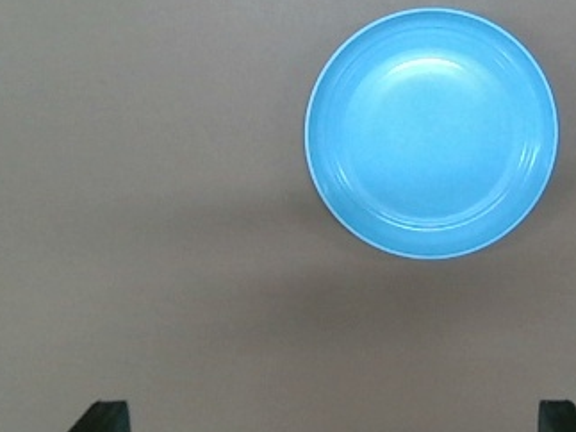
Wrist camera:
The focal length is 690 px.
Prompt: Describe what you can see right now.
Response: A round blue plate sits on a plain greyish-brown surface, with two dark gripper tips showing at the bottom edge.

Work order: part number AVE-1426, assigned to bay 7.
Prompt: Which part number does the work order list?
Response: The work order lists part number AVE-1426.

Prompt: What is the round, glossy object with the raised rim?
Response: It is a plate.

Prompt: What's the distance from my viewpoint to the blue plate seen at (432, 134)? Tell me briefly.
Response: The blue plate seen at (432, 134) lies at roughly 54.5 centimetres from the camera.

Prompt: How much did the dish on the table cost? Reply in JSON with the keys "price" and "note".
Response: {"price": null, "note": "The price can't be told from the photo."}

